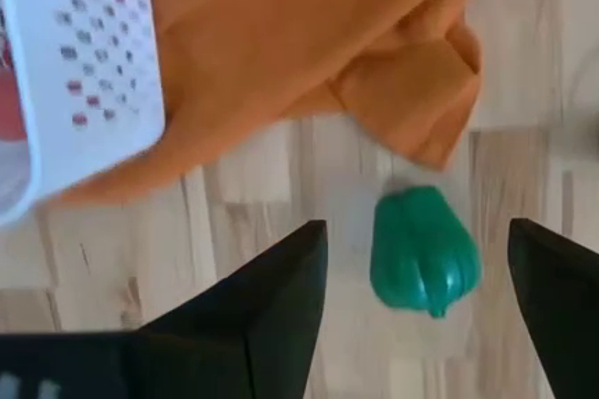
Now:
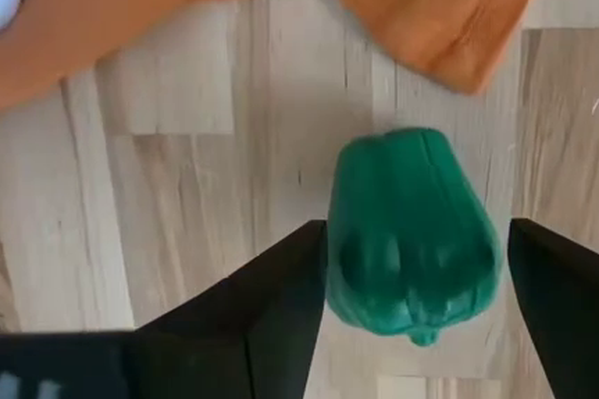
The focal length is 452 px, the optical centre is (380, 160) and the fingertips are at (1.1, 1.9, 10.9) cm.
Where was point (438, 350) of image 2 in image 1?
[430, 339]
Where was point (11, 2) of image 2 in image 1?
[162, 128]
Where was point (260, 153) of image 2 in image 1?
[308, 212]
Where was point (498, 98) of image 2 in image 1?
[456, 173]
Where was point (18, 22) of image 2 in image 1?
[164, 139]
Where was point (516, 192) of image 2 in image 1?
[473, 229]
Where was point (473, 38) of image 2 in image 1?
[438, 138]
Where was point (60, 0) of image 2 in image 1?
[189, 126]
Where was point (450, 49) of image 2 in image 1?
[426, 143]
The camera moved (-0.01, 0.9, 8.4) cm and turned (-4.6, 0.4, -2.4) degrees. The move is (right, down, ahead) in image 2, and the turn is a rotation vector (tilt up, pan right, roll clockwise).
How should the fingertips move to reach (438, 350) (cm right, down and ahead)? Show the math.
In image 1: (430, 339)
Lens distortion: small
Corrected for the turn = (430, 339) rotated by (4.6, -0.4, 2.4) degrees = (419, 300)
Shift in y = 300 - 350 = -50 px
Pixels from centre = 300 - 160 = 140 px
Depth = (focal length * move down - pixels from centre * move ahead) / shift = (452 * 0.9 - 140 * 8.4) / (-50) = (406.8 - 1176) / (-50) = -769.2 / (-50) = 15.4 cm
Right of the camera = (x - centre x) * depth / focal length = (438 - 380) * 15.4 / 452 = 2.0 cm
Down from the camera = (y - centre y) * depth / focal length = (350 - 160) * 15.4 / 452 = 6.5 cm
Offset = (right, down, depth) - fingertips = (2.0, 6.5, 15.4) - (1.1, 1.9, 10.9) = (0.9, 4.6, 4.5) cm
Between the fingers? no
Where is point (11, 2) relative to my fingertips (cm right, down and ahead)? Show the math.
In image 1: (162, 128)
Lens distortion: small
Corrected for the turn = (162, 128) rotated by (4.6, -0.4, 2.4) degrees = (158, 82)
Shift in x = 158 - 11 = 147 px
Pixels from centre = 158 - 380 = -222 px
Depth = (focal length * move right - pixels from centre * move ahead) / shift = (452 * (-0.01) - (-222) * 8.4) / 147 = (-4.52 - (-1864.8)) / 147 = 1860.28 / 147 = 12.7 cm
Right of the camera = (x - centre x) * depth / focal length = (11 - 380) * 12.7 / 452 = -10.4 cm
Down from the camera = (y - centre y) * depth / focal length = (2 - 160) * 12.7 / 452 = -4.4 cm
Offset = (right, down, depth) - fingertips = (-10.4, -4.4, 12.7) - (1.1, 1.9, 10.9) = (-11.5, -6.3, 1.8) cm
Between the fingers? no
